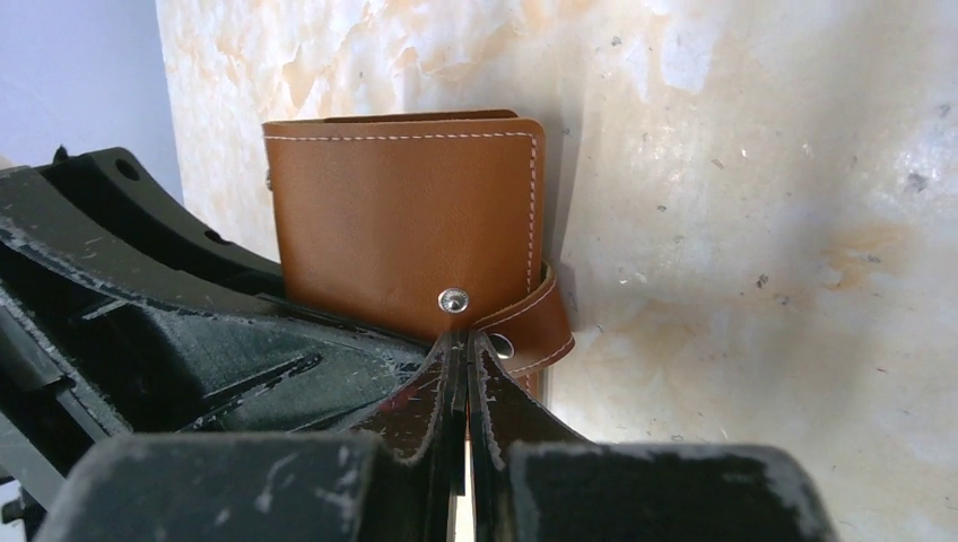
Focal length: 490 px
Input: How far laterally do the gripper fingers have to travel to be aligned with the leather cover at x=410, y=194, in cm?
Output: 1.5 cm left.
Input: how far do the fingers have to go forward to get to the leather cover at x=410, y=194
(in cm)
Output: 2.2 cm.
